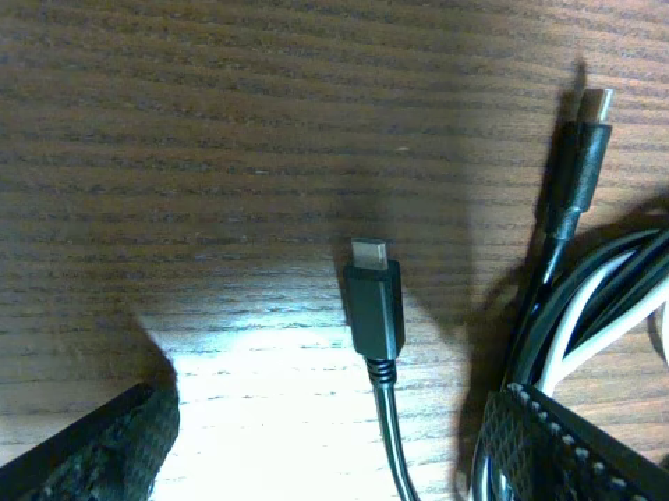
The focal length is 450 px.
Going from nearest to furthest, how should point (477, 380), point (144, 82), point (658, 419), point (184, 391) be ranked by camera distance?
point (144, 82) < point (184, 391) < point (477, 380) < point (658, 419)

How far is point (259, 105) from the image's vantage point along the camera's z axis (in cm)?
8.1

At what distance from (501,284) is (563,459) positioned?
4.4cm

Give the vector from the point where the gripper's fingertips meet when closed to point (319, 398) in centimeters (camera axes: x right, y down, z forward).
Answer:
(-0.2, 0.1, 1.1)

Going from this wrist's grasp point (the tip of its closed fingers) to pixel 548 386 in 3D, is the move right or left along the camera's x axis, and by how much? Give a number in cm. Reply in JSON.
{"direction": "right", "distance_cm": 4.9}

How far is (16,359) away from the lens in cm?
8.5

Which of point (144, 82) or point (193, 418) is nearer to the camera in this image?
point (144, 82)

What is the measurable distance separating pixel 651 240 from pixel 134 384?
118 mm

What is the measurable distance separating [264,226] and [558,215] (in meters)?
0.064

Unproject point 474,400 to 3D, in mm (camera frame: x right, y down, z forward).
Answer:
(37, 39, 119)

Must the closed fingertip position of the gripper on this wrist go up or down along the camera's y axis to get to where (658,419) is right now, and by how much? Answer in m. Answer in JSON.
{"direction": "down", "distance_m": 0.020}

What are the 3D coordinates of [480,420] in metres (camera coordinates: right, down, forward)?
(0.039, 0.046, 0.122)

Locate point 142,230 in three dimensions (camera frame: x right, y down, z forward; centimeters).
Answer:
(-3.5, -0.4, 8.3)

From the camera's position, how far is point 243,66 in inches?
3.07

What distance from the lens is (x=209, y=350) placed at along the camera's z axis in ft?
0.310

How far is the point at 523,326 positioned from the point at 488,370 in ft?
0.053

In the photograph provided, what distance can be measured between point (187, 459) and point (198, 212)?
0.058m

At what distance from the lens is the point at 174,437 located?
0.325 feet

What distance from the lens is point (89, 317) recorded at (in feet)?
0.282

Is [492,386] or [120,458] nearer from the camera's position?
[120,458]

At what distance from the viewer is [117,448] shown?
79 millimetres

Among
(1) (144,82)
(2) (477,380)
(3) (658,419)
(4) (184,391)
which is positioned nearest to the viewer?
(1) (144,82)

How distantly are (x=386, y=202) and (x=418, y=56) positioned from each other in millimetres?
28

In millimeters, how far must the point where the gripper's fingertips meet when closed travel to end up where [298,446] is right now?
21

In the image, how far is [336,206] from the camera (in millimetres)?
91

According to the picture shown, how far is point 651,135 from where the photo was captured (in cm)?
10.4

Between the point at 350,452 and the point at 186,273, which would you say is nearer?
the point at 186,273
